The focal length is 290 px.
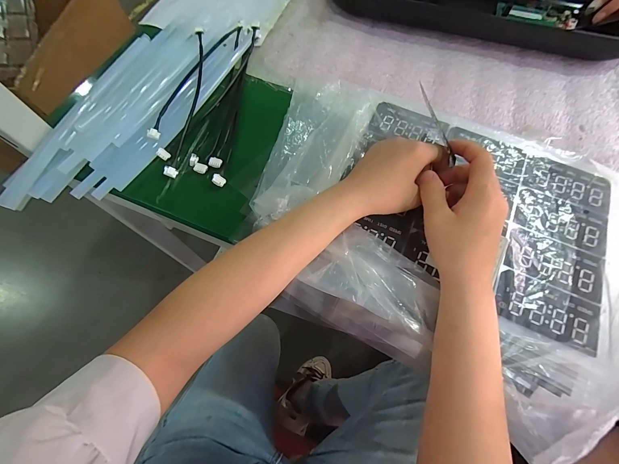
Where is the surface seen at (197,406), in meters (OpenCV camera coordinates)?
(-0.180, 0.282, 0.462)

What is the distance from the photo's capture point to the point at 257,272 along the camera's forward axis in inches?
10.53

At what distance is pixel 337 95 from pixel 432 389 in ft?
1.155

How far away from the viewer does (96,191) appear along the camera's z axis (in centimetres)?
33.3

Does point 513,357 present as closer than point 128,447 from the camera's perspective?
No

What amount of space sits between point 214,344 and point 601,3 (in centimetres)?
70.5

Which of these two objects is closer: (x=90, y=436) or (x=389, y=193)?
(x=90, y=436)

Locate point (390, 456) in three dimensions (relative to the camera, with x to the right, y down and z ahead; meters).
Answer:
(0.115, 0.320, 0.407)

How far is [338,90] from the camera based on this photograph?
14.80 inches

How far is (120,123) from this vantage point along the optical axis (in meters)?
0.362

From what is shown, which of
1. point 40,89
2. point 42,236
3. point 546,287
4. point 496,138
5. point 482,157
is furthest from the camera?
point 42,236

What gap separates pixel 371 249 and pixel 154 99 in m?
0.348

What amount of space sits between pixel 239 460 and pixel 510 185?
0.495 meters

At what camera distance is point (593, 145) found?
1.165 ft

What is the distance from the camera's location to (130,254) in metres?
1.100

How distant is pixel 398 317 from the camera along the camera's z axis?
0.888 feet

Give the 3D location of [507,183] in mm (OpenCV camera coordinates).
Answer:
(229, -56, 330)

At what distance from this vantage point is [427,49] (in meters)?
0.427

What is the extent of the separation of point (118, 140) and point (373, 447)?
55.0cm

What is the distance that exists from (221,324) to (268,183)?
169mm

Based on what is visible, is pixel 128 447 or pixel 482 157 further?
pixel 482 157

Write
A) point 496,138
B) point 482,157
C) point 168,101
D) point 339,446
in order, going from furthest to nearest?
point 339,446
point 168,101
point 496,138
point 482,157

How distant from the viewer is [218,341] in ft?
0.906
